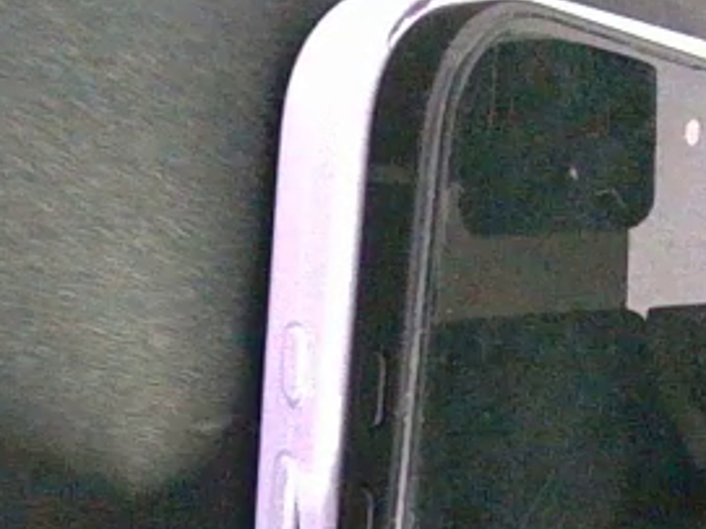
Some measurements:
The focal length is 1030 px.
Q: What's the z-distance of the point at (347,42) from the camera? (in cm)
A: 9.2
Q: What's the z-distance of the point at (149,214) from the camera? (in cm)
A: 8.9
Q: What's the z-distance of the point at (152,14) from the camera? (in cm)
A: 8.8
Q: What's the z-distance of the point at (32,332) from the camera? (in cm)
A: 8.3
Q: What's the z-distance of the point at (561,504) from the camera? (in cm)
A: 10.6
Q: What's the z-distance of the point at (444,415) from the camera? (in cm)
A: 9.3
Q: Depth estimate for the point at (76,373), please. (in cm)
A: 8.6
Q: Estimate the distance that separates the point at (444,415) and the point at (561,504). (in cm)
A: 2.2
